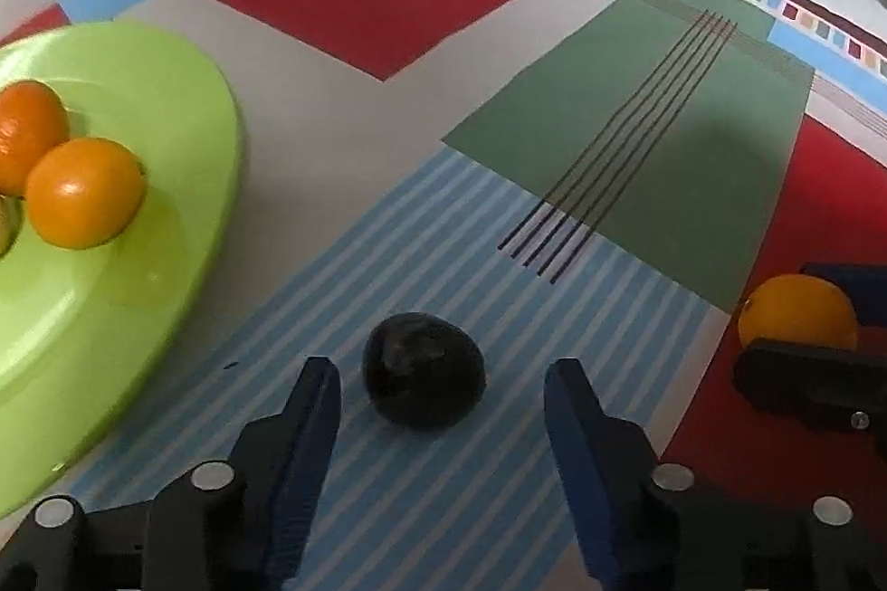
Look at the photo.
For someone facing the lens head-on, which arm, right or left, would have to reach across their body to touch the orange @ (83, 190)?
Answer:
Left.
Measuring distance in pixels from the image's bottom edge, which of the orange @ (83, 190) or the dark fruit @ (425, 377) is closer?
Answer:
The dark fruit.
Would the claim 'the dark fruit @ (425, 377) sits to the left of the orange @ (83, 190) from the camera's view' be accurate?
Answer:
No.
